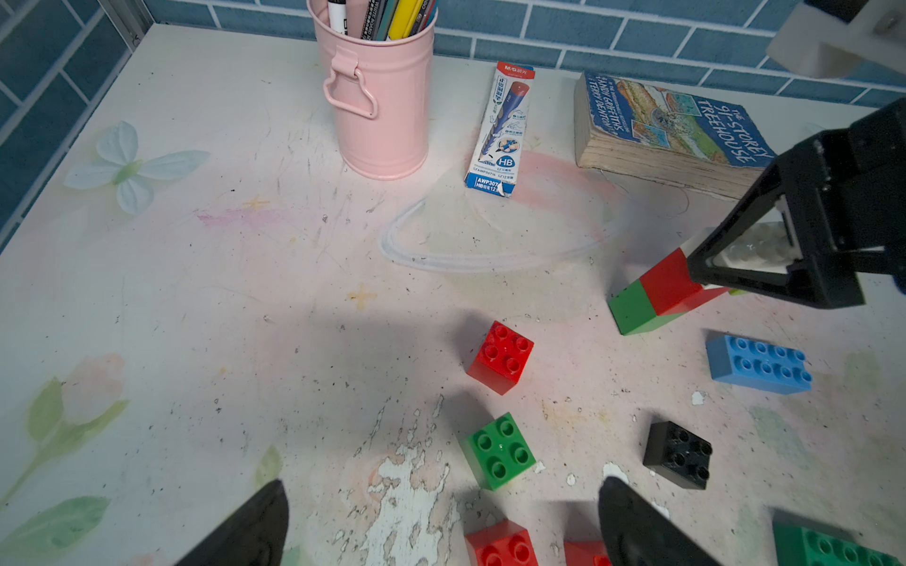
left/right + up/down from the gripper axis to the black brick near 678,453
Right: 16.2 centimetres, down: 9.7 centimetres.
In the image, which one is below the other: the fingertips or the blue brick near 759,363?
The fingertips.
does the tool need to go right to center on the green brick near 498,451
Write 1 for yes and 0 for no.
1
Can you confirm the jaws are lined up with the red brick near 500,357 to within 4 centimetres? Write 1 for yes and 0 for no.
0
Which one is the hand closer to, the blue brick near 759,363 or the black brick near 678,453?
The black brick.
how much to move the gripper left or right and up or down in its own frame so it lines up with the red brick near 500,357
Right: 4.0 centimetres, down: 4.3 centimetres.
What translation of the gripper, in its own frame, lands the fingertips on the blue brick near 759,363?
Right: 25.1 centimetres, down: 6.6 centimetres, forward: 14.2 centimetres.
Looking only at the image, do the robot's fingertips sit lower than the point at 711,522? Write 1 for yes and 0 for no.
0.
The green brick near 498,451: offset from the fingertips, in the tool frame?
Right: 3.4 centimetres, down: 7.6 centimetres, forward: 7.3 centimetres.
